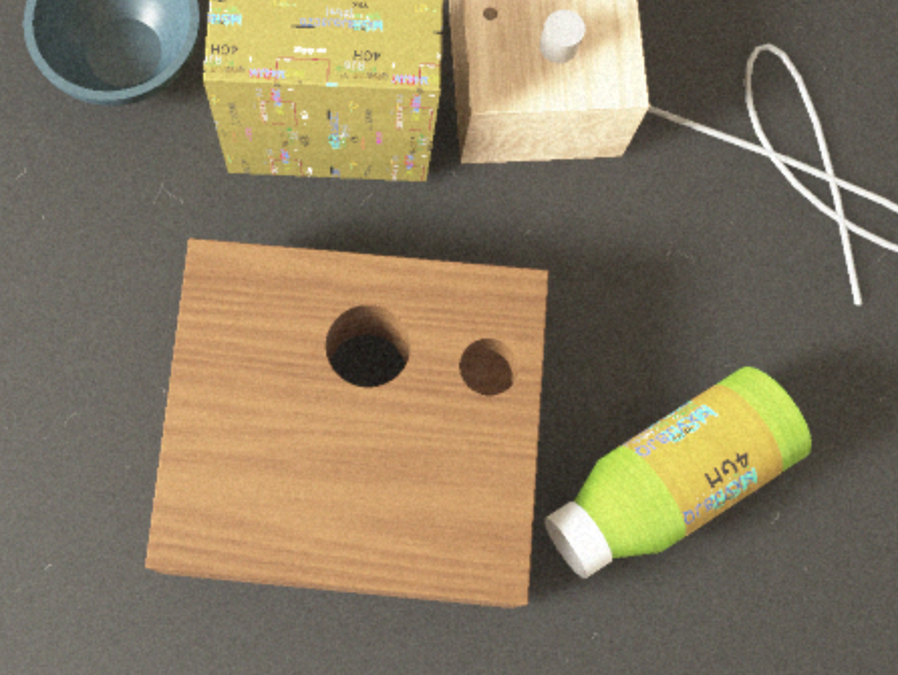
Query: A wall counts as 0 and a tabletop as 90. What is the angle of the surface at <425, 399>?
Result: Around 90°
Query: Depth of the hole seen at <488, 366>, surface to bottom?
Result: Around 2 centimeters
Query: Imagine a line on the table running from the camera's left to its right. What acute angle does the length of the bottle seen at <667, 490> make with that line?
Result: Around 34°
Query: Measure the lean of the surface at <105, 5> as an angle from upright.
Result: Around 45°
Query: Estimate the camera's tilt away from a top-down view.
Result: Around 16°
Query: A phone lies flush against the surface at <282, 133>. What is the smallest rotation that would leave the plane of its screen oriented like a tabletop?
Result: Around 90°
